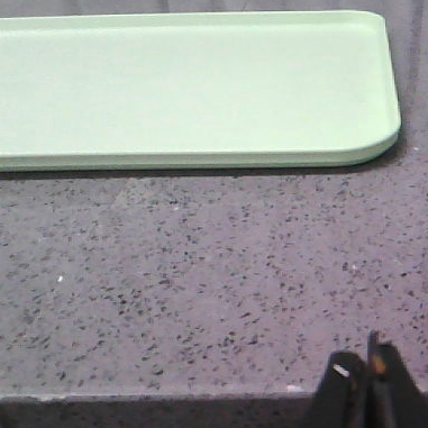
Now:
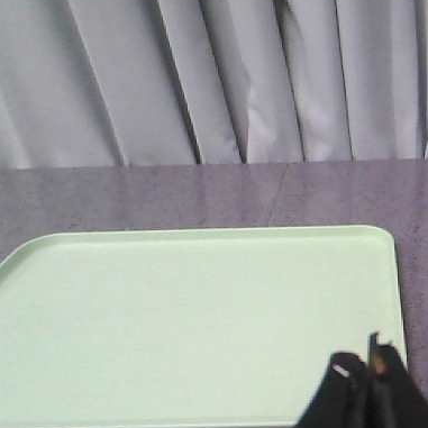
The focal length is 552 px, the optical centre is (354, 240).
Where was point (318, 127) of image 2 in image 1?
out of view
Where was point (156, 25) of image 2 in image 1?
out of view
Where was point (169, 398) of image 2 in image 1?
[104, 141]
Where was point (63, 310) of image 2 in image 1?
out of view
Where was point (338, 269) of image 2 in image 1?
[319, 48]
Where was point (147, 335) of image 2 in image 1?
[84, 92]
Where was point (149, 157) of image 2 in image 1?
out of view
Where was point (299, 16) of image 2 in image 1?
out of view
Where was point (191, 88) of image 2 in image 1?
out of view
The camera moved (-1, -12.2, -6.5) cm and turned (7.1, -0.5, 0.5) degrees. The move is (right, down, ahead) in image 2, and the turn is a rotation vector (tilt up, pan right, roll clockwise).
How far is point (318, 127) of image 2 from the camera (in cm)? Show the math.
Match in image 1: out of view, so can't triangulate
Depth ≈ 76.7 cm
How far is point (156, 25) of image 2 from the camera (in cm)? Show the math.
Match in image 1: out of view, so can't triangulate
Depth ≈ 71.1 cm
